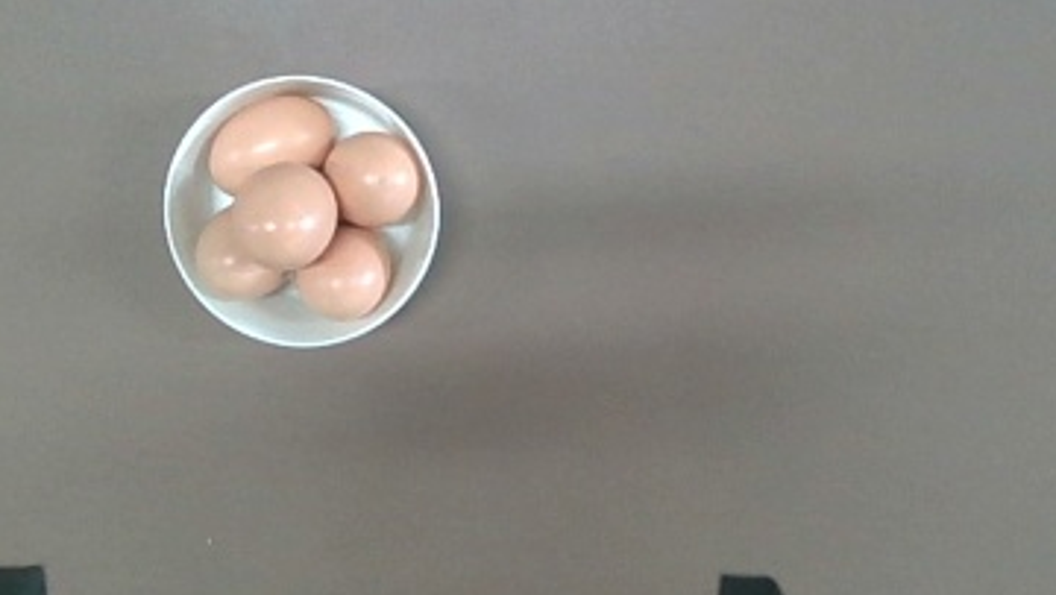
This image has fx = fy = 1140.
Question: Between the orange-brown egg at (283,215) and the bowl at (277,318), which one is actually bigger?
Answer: The bowl

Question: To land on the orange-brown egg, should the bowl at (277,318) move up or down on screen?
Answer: Up

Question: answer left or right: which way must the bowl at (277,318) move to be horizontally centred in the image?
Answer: Right

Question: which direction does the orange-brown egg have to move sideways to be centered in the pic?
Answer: Right

